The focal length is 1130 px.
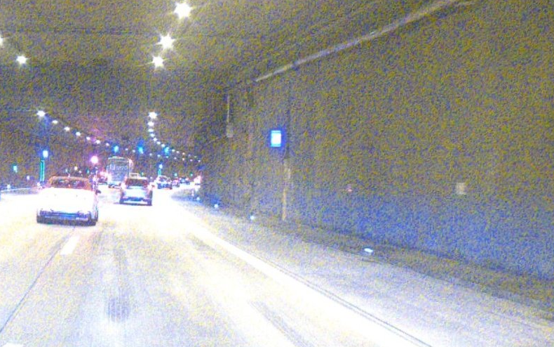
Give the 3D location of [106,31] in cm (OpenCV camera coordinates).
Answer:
(-632, -505, 4186)

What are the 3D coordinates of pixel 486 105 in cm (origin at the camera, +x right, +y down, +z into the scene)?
(364, -114, 2043)

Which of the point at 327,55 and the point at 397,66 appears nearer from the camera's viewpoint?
the point at 397,66

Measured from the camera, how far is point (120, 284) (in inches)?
620

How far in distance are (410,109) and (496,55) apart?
5.52 meters

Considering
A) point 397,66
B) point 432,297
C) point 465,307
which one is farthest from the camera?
point 397,66

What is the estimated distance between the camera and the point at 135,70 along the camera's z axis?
6498 cm

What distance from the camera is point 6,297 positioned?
44.8 feet

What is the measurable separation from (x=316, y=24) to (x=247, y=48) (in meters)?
14.9

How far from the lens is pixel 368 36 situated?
28104 millimetres

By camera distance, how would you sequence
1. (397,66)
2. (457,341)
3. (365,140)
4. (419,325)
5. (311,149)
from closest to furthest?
(457,341), (419,325), (397,66), (365,140), (311,149)

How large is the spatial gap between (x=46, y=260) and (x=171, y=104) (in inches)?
1811

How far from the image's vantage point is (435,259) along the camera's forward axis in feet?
70.3

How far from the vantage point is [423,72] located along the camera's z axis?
80.4ft

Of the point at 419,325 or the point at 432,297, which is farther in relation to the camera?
the point at 432,297

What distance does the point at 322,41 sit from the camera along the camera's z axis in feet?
118

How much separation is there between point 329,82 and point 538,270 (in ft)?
57.3

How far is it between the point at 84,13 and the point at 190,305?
23668mm

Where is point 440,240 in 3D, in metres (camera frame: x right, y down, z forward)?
(3.22, 1.27, 23.12)

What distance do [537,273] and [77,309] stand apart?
8127 millimetres

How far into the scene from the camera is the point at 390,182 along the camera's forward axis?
89.1ft

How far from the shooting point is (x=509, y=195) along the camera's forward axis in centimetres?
1913
